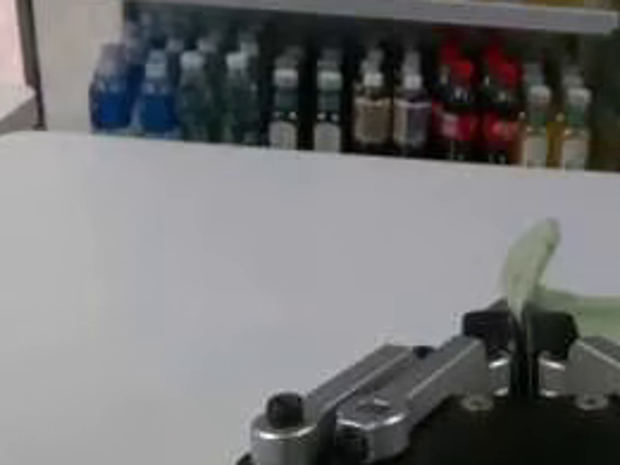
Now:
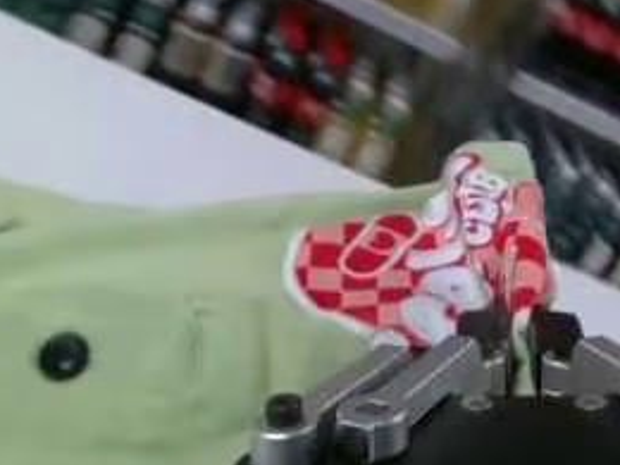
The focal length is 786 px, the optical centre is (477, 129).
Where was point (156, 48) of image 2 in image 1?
[344, 128]
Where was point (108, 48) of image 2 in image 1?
[304, 144]
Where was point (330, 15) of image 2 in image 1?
[485, 35]
